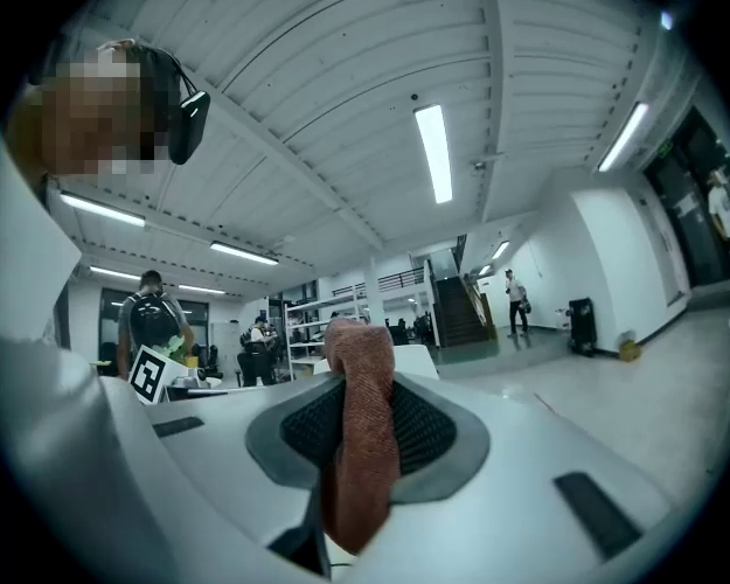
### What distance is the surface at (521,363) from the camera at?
2.266 m

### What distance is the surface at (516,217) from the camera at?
2.583 m

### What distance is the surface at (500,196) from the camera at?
2.259 m

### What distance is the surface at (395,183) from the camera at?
2.072 m

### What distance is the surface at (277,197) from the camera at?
2.018 m

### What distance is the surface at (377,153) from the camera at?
1.602 m

